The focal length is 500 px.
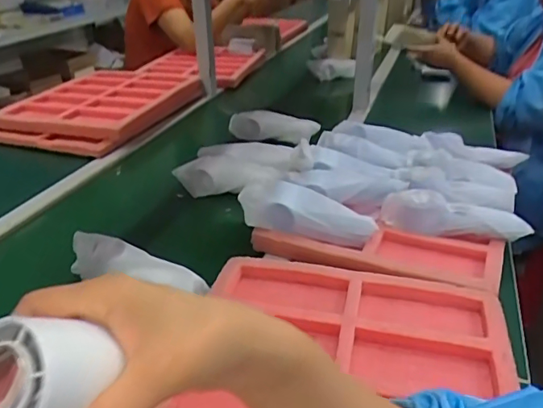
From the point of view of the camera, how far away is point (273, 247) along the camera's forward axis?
71.1 cm

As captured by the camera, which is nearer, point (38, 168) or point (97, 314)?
point (97, 314)

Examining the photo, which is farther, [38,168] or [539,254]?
[539,254]

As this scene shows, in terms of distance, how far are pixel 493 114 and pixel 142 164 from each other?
885 mm

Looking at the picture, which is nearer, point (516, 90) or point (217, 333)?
point (217, 333)

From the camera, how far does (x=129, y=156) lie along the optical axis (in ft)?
3.367

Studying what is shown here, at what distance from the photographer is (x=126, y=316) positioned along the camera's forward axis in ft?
0.797

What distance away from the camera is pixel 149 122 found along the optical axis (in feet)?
3.893

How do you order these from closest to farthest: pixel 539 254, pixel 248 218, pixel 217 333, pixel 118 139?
pixel 217 333 → pixel 248 218 → pixel 118 139 → pixel 539 254

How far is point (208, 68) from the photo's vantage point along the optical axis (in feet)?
4.665

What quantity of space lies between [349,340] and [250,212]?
9.69 inches

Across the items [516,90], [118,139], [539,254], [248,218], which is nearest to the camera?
[248,218]

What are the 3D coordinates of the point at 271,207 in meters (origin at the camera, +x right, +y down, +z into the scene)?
(0.001, 0.005, 0.705)

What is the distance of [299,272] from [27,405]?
452mm

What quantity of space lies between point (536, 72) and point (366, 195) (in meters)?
0.815

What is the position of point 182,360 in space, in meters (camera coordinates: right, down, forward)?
(-0.041, 0.073, 0.231)

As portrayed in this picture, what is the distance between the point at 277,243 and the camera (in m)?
0.707

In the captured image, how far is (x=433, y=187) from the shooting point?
0.742 m

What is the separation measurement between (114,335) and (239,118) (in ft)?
3.003

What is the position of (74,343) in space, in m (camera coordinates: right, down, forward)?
(-0.089, 0.063, 0.226)

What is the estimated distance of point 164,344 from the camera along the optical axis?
232 millimetres

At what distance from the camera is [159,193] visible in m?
1.046

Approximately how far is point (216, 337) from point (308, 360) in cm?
7.1
